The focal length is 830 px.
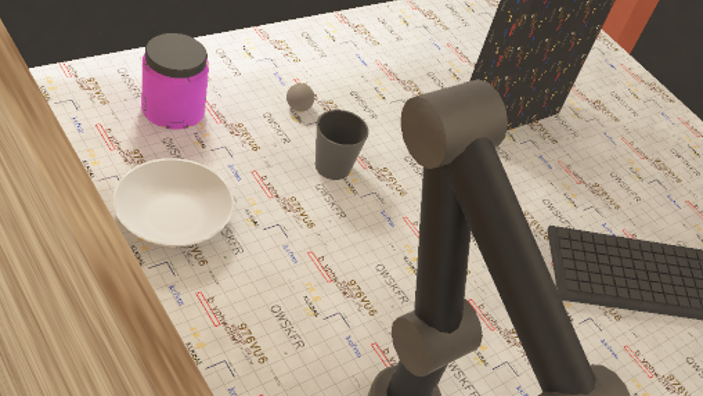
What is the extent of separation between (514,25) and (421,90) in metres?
0.252

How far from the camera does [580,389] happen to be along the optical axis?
719 millimetres

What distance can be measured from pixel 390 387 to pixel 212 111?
532mm

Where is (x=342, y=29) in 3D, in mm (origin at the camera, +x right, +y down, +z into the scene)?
(-15, -292, 1460)

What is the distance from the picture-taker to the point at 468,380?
102.1 centimetres

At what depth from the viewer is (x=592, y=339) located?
1101mm

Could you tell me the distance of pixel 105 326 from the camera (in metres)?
0.420

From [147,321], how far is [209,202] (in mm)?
740

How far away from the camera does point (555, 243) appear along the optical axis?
3.908 feet

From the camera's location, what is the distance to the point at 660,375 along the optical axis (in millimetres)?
1081

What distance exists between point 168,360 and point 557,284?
33.70 inches

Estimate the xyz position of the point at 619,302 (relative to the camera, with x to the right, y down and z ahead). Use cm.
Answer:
(37.5, 14.6, 113.8)

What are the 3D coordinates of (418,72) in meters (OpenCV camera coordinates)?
(0.115, -0.214, 1.422)

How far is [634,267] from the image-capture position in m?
1.187

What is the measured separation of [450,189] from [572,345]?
176 mm

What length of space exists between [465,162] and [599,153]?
28.95 inches

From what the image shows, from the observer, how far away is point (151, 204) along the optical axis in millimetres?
1109

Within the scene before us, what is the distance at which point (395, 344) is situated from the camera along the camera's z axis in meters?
0.868
